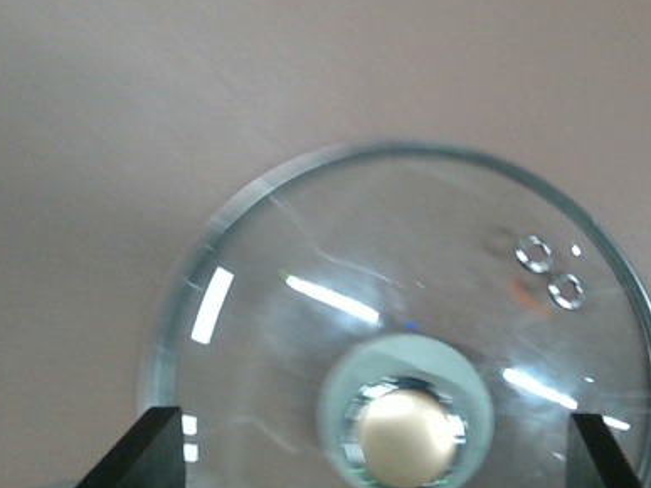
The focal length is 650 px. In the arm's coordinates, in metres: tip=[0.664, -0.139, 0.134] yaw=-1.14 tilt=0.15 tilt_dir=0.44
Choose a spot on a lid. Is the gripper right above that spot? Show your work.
Lid: pixel (391, 320)
Where the gripper would land: (393, 371)
Offset right in the image ≈ -0.003 m
Offset up in the image ≈ 0.016 m
Image right, in the arm's axes = (cos(yaw), sin(yaw)) = (cos(-1.14), sin(-1.14)) = (0.418, -0.909)
Image up, in the arm's axes = (-sin(yaw), cos(yaw)) = (0.909, 0.418)
Move = offset right × image right + offset up × image up = -0.003 × (0.418, -0.909) + 0.016 × (0.909, 0.418) = (0.013, 0.009) m
Target = tip + move = (0.664, -0.139) + (0.013, 0.009) = (0.677, -0.130) m
Distance to move = √(0.013² + 0.009²) = 0.016 m
Lined up (within 0.02 m)? 0.016 < 0.02, so yes
